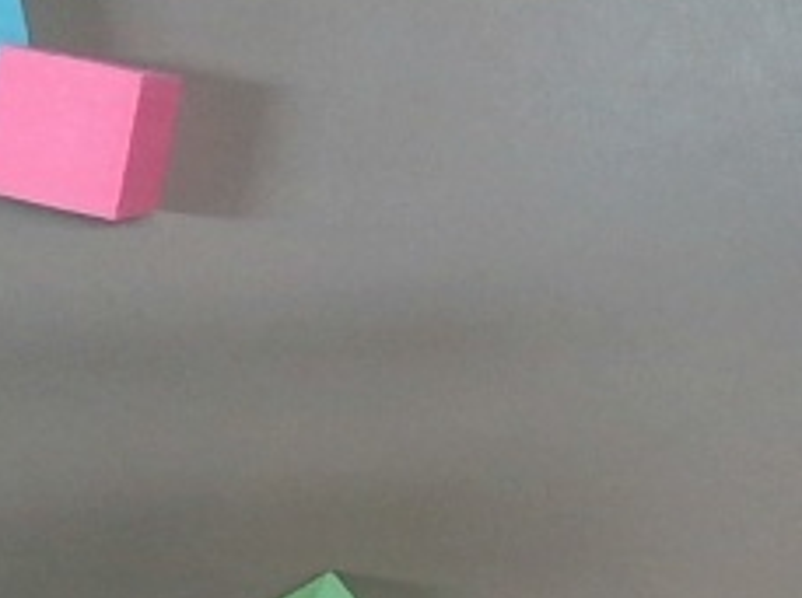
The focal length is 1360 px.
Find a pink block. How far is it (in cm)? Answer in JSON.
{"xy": [75, 134], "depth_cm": 53.3}
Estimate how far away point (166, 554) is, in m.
0.61
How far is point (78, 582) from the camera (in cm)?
61.7
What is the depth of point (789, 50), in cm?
59.2
